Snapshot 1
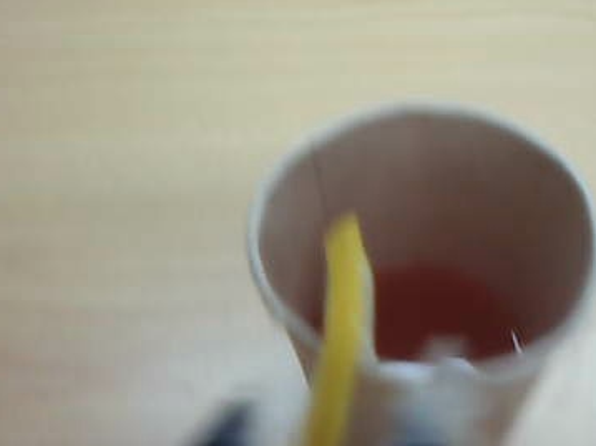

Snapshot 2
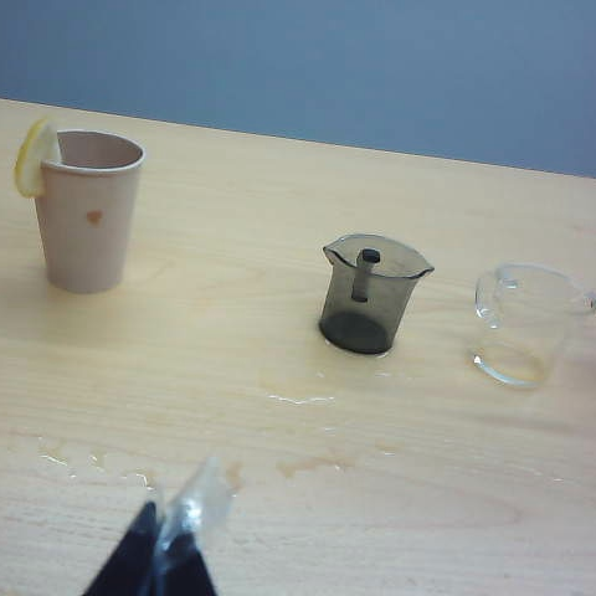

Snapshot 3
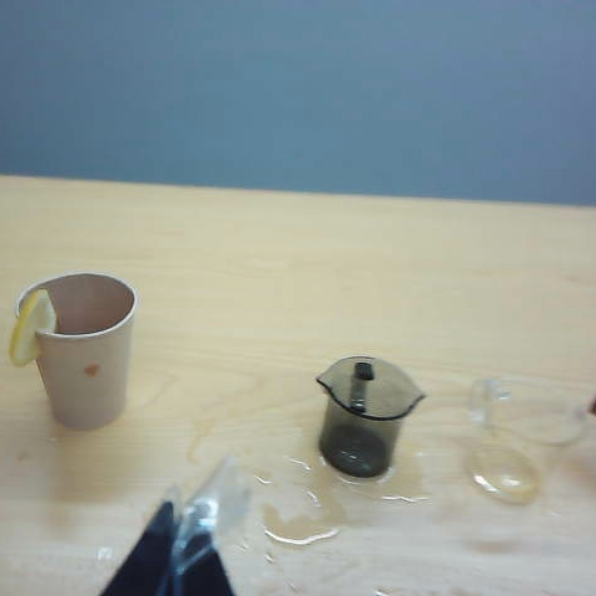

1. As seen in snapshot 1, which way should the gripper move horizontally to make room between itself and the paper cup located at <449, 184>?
left
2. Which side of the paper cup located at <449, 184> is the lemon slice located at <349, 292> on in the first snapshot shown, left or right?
left
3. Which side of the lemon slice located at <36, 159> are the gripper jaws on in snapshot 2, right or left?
right
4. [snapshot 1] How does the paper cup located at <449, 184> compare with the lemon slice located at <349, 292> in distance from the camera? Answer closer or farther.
farther
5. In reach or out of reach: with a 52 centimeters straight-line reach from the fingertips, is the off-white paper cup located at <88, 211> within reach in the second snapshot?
yes
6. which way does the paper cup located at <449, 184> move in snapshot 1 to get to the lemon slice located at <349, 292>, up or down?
down
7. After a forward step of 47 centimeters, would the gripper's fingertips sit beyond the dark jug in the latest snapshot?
yes
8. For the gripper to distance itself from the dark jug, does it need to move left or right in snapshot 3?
left
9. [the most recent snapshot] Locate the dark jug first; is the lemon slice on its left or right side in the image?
left
